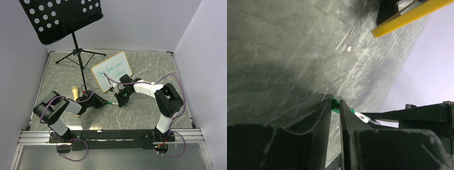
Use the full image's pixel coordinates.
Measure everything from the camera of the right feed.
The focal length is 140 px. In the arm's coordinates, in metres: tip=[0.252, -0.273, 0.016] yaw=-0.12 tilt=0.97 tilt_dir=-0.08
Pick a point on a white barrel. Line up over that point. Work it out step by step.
White barrel: at (364, 118)
Where the gripper would land: (329, 99)
Offset right in the image ≈ 0.038 m
Offset up in the image ≈ -0.063 m
Image right, in the arm's axes = (cos(yaw), sin(yaw)) = (cos(-0.12), sin(-0.12)) = (0.993, -0.120)
Image up, in the arm's axes = (-sin(yaw), cos(yaw)) = (0.120, 0.993)
Move = offset right × image right + offset up × image up = 0.038 × (0.993, -0.120) + (-0.063) × (0.120, 0.993) = (0.030, -0.067) m
Target = tip + move = (0.252, -0.273) + (0.030, -0.067) = (0.282, -0.340) m
Distance to move = √(0.030² + (-0.067)²) = 0.073 m
Lined up to begin with (within 0.02 m)? 0.073 ≥ 0.02, so no
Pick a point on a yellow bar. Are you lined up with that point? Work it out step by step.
Yellow bar: at (411, 14)
Where the gripper would land: (329, 99)
Offset right in the image ≈ 0.016 m
Offset up in the image ≈ 0.095 m
Image right, in the arm's axes = (cos(yaw), sin(yaw)) = (cos(-0.12), sin(-0.12)) = (0.993, -0.120)
Image up, in the arm's axes = (-sin(yaw), cos(yaw)) = (0.120, 0.993)
Move = offset right × image right + offset up × image up = 0.016 × (0.993, -0.120) + 0.095 × (0.120, 0.993) = (0.027, 0.092) m
Target = tip + move = (0.252, -0.273) + (0.027, 0.092) = (0.279, -0.181) m
Distance to move = √(0.027² + 0.092²) = 0.096 m
Lined up (within 0.02 m)? 0.096 ≥ 0.02, so no
